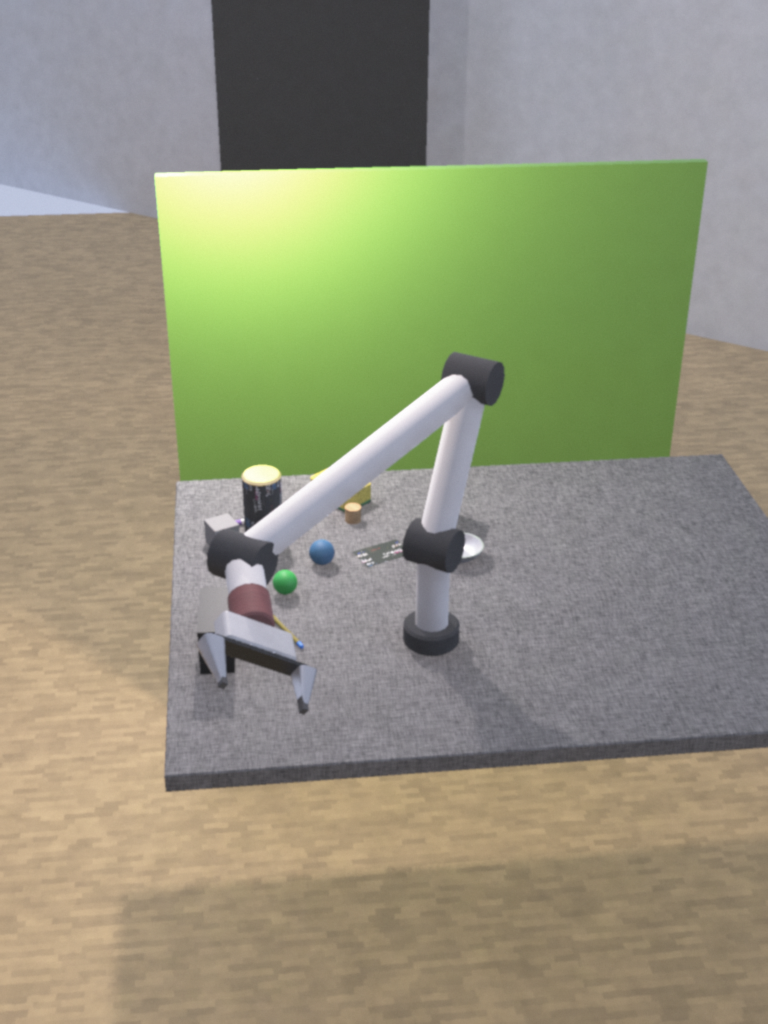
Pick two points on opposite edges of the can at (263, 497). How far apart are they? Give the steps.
Physical span: about 6.3 cm
Opposite edges: (243, 499), (281, 497)
Apparent span = sqrt((281 - 243)^2 + (499 - 497)^2) = 38 px
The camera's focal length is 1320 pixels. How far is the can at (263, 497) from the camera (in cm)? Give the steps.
Depth = focal length * physical span / apparent span = 1320 * 6.3 / 38 = 218.8 cm
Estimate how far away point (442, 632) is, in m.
1.975
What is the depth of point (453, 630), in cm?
198.0
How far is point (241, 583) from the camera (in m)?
1.692
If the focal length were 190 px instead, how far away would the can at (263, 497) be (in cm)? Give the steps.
Depth = focal length * physical span / apparent span = 190 * 6.3 / 38 = 31.5 cm
